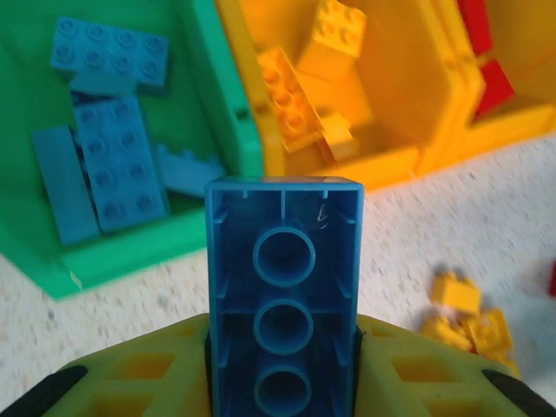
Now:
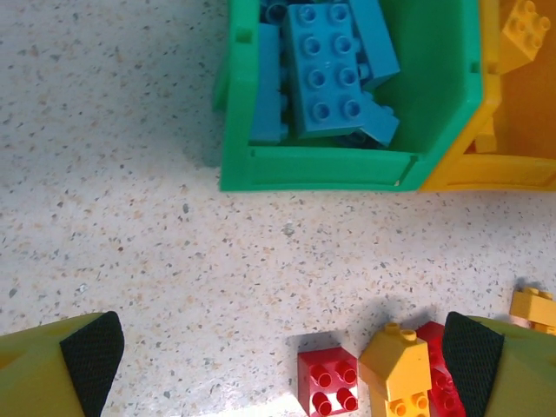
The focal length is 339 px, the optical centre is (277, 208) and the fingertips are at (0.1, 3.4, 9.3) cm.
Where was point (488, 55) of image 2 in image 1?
[253, 96]
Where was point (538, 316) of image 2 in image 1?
[456, 301]
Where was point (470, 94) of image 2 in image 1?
[245, 143]
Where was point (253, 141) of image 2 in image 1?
[67, 244]
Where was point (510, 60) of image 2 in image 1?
[336, 60]
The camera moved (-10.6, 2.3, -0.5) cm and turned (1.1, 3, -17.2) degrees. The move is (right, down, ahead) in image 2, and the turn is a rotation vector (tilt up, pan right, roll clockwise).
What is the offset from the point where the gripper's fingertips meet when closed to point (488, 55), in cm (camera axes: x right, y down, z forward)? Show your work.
In image 1: (253, 96)
Lens distortion: small
With the camera's turn undone = (253, 96) rotated by (-1.1, -3, 17.2) degrees = (269, 98)
Shift in x = 269 - 488 = -219 px
Pixels from centre = 269 - 277 = -8 px
Depth = (focal length * move right - pixels from centre * move ahead) / shift = (339 * (-10.6) - (-8) * (-0.5)) / (-219) = (-3593.4 - 4) / (-219) = -3597.4 / (-219) = 16.4 cm
Right of the camera = (x - centre x) * depth / focal length = (488 - 277) * 16.4 / 339 = 10.2 cm
Down from the camera = (y - centre y) * depth / focal length = (55 - 208) * 16.4 / 339 = -7.4 cm
Offset = (right, down, depth) - fingertips = (10.2, -7.4, 16.4) - (0.1, 3.4, 9.3) = (10.1, -10.8, 7.1) cm
If I closed now, would that point be between the fingertips? no
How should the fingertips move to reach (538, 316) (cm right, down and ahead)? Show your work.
In image 1: (456, 301)
Lens distortion: small
With the camera's turn undone = (456, 301) rotated by (-1.1, -3, 17.2) degrees = (400, 351)
Shift in x = 400 - 538 = -138 px
Pixels from centre = 400 - 277 = 123 px
Depth = (focal length * move right - pixels from centre * move ahead) / shift = (339 * (-10.6) - 123 * (-0.5)) / (-138) = (-3593.4 - (-61.5)) / (-138) = -3531.9 / (-138) = 25.6 cm
Right of the camera ~ 19.9 cm
Down from the camera ~ 8.3 cm
Offset = (right, down, depth) - fingertips = (19.9, 8.3, 25.6) - (0.1, 3.4, 9.3) = (19.8, 4.9, 16.3) cm
If I closed now, would that point be between the fingertips? no
